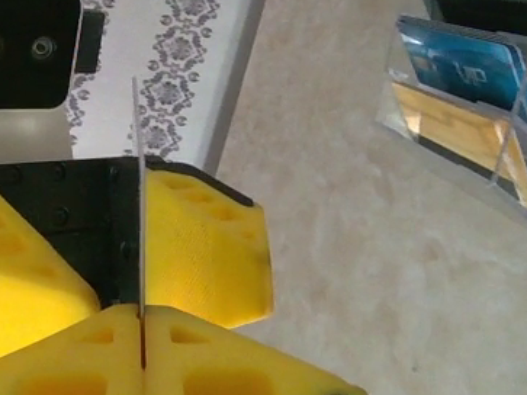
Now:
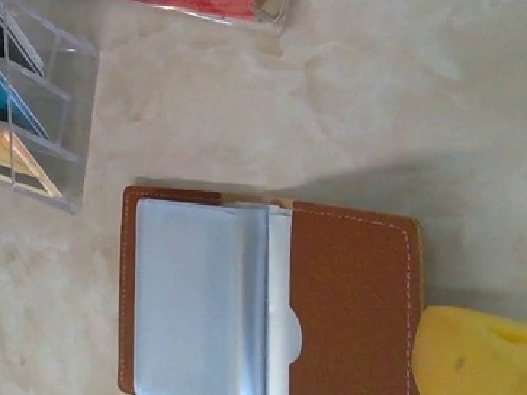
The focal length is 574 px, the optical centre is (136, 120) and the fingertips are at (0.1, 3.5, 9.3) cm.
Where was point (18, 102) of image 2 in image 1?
out of view
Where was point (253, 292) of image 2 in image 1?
out of view
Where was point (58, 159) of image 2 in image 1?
out of view
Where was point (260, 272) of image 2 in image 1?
out of view
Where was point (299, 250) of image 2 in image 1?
out of view
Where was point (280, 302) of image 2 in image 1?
out of view
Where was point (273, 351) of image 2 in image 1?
out of view
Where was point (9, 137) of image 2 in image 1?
[501, 128]
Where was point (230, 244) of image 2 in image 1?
out of view
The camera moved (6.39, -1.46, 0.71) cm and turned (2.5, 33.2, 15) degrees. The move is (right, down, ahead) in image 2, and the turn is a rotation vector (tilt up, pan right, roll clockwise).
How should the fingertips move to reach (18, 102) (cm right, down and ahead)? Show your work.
Same point in image 1: out of view, so can't triangulate
Depth ~ 30.0 cm
Right of the camera = (x - centre x) * depth / focal length = (18 - 136) * 30.0 / 574 = -6.2 cm
Down from the camera = (y - centre y) * depth / focal length = (102 - 120) * 30.0 / 574 = -0.9 cm
From the fingertips = (right, down, depth) - fingertips = (-6.2, -0.9, 30.0) - (0.1, 3.5, 9.3) = (-6.3, -4.4, 20.7) cm
If I closed now, would that point be between the fingertips? no
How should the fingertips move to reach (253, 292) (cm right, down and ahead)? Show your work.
Same point in image 1: out of view, so can't triangulate
Depth ~ 23.6 cm
Right of the camera = (x - centre x) * depth / focal length = (253 - 136) * 23.6 / 574 = 4.8 cm
Down from the camera = (y - centre y) * depth / focal length = (292 - 120) * 23.6 / 574 = 7.1 cm
From the fingertips = (right, down, depth) - fingertips = (4.8, 7.1, 23.6) - (0.1, 3.5, 9.3) = (4.7, 3.6, 14.3) cm
If I closed now, would that point be between the fingertips? no
